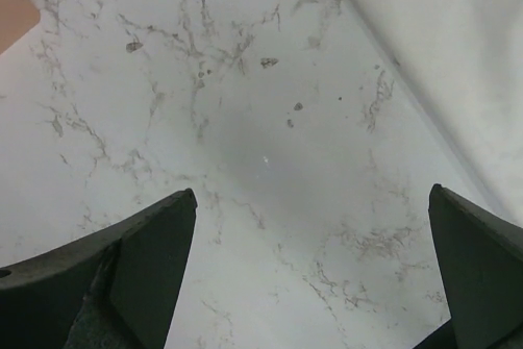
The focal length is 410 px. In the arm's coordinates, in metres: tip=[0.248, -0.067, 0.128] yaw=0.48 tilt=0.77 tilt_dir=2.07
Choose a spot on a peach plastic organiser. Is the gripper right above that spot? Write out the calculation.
Peach plastic organiser: pixel (6, 15)
Spot straight below the gripper: (315, 155)
Error right in the picture ≈ -0.175 m
Error up in the picture ≈ 0.084 m
Picture right, in the arm's axes = (cos(yaw), sin(yaw)) = (cos(0.48), sin(0.48)) = (0.887, 0.462)
Picture up, in the arm's axes = (-sin(yaw), cos(yaw)) = (-0.462, 0.887)
Move = error right × picture right + error up × picture up = -0.175 × (0.887, 0.462) + 0.084 × (-0.462, 0.887) = (-0.194, -0.006) m
Goal = tip + move = (0.248, -0.067) + (-0.194, -0.006) = (0.054, -0.073) m
Length of the move = √((-0.194)² + (-0.006)²) = 0.194 m
Lined up (within 0.02 m)? 0.194 ≥ 0.02, so no
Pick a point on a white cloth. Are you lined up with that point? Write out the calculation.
White cloth: pixel (522, 54)
Spot straight below the gripper: (315, 155)
Error right in the picture ≈ 0.134 m
Error up in the picture ≈ 0.064 m
Picture right, in the arm's axes = (cos(yaw), sin(yaw)) = (cos(0.48), sin(0.48)) = (0.887, 0.462)
Picture up, in the arm's axes = (-sin(yaw), cos(yaw)) = (-0.462, 0.887)
Move = error right × picture right + error up × picture up = 0.134 × (0.887, 0.462) + 0.064 × (-0.462, 0.887) = (0.089, 0.119) m
Goal = tip + move = (0.248, -0.067) + (0.089, 0.119) = (0.337, 0.052) m
Length of the move = √(0.089² + 0.119²) = 0.149 m
Lined up (within 0.02 m)? 0.149 ≥ 0.02, so no
